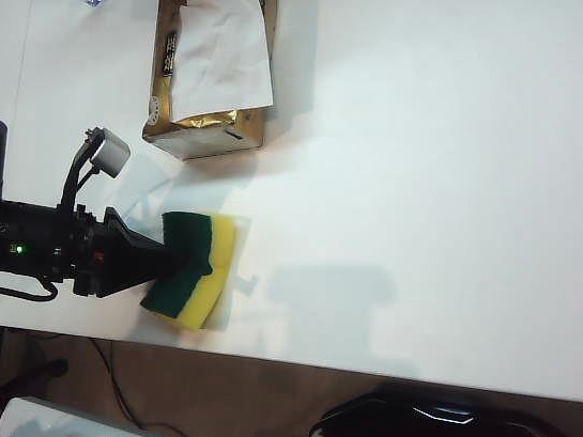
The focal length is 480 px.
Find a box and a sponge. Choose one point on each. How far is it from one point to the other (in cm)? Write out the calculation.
Box: pixel (215, 133), depth ~ 39.3 cm
Sponge: pixel (184, 296), depth ~ 41.5 cm
Offset in the image plane ~ 13.7 cm
Depth offset = 41.5 - 39.3 = 2.2 cm
Distance = sqrt(offset in the image plane**2 + depth offset**2) = sqrt(13.7**2 + 2.2**2) = 13.9 cm
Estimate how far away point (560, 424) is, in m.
0.834
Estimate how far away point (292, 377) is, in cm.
123.7
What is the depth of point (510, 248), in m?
0.288
